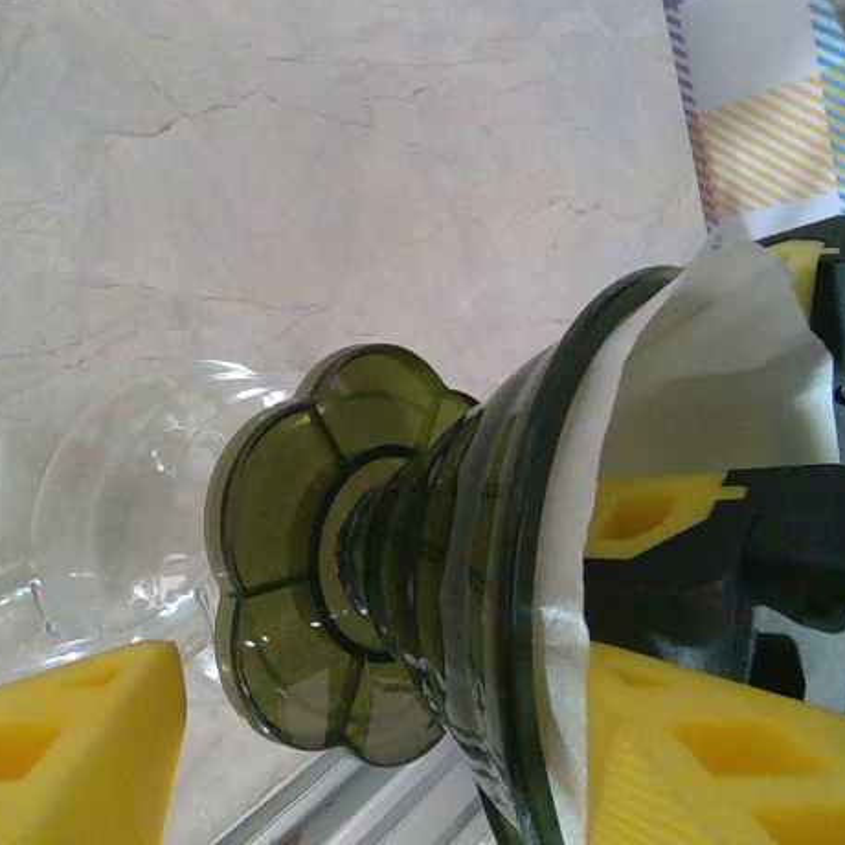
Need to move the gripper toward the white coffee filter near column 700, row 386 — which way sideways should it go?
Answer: right
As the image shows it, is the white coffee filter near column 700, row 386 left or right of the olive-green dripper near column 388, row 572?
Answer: right
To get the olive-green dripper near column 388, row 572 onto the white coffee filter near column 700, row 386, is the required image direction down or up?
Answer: up
